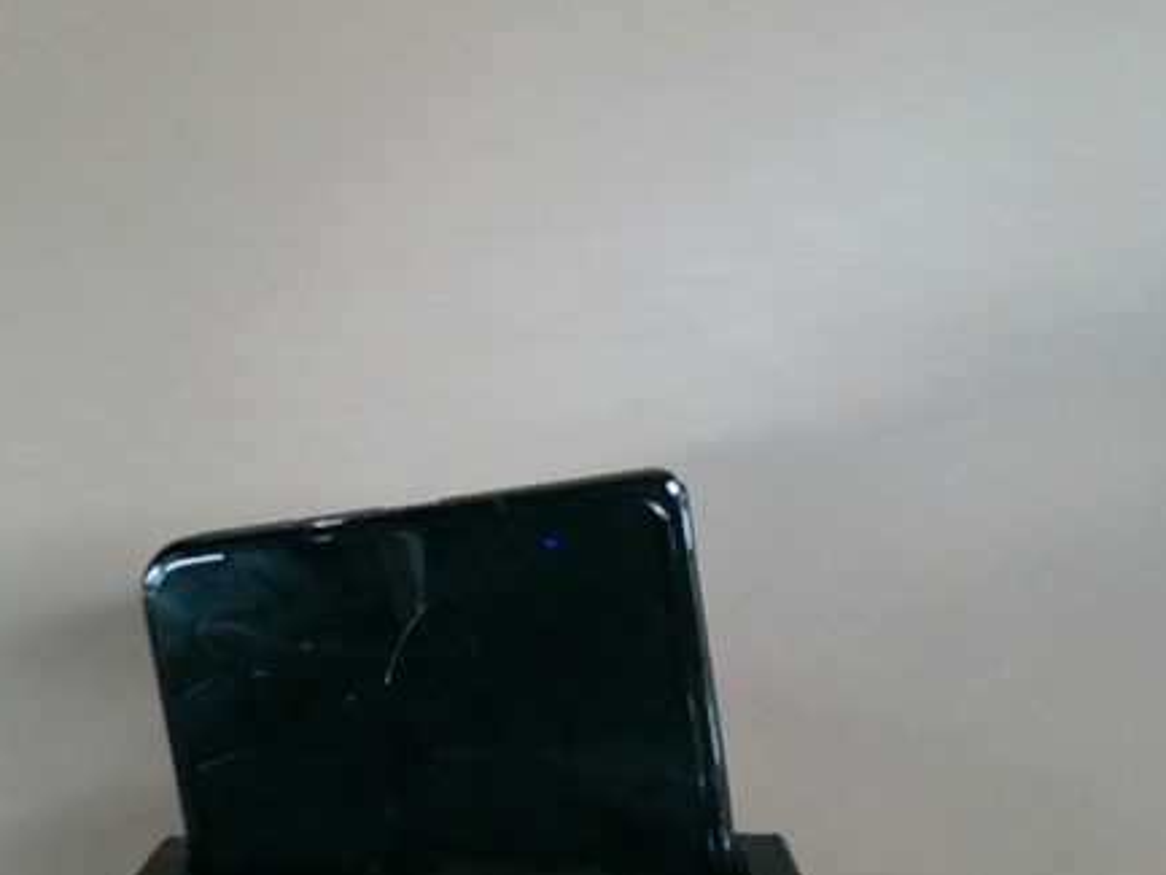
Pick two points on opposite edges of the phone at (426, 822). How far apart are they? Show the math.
Actual size ≈ 7.1 cm
Opposite edges: (192, 856), (726, 780)
Size in the image = √((726 − 192)² + (856 − 780)²) = 539 px
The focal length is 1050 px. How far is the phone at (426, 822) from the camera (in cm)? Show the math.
Distance from the camera = focal length × actual size / size in the image = 1050 × 7.1 / 539 = 13.8 cm
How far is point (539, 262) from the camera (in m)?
0.247
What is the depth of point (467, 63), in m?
0.243
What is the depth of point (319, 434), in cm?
24.0
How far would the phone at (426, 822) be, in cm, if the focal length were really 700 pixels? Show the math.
Distance from the camera = focal length × actual size / size in the image = 700 × 7.1 / 539 = 9.2 cm
